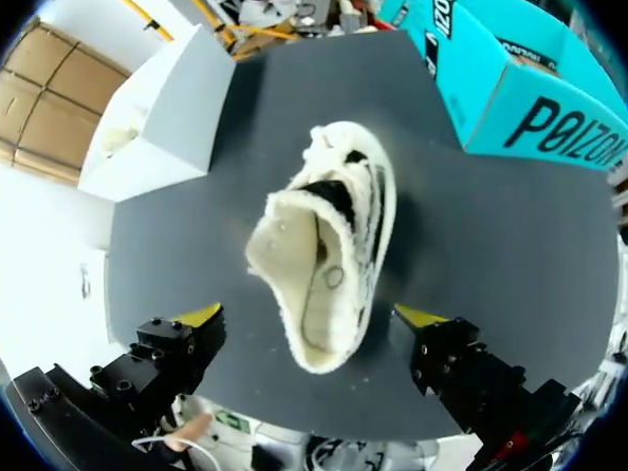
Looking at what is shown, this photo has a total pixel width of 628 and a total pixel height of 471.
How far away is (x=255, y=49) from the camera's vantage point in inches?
52.88

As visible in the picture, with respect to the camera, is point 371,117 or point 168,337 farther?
point 371,117

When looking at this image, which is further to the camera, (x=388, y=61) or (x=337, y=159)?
(x=388, y=61)

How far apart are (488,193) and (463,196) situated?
38 millimetres

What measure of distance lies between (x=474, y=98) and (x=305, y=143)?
22.1cm

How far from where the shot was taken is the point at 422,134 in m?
0.239

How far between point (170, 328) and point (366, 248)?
0.475ft

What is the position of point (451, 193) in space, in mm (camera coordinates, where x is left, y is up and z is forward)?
(-158, 47, 220)

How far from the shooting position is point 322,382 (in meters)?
0.230

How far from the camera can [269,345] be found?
0.845 feet

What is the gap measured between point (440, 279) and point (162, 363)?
0.804 ft

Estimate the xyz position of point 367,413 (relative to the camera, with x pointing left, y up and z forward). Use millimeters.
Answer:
(-67, -220, 207)

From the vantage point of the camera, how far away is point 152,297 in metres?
0.340

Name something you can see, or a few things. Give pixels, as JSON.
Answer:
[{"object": "shoe", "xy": [330, 260]}, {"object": "teal shoebox", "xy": [520, 98]}]

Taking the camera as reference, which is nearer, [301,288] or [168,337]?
[168,337]

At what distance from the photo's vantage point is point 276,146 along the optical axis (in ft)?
0.978

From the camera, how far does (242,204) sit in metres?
0.299

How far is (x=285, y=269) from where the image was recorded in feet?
0.604
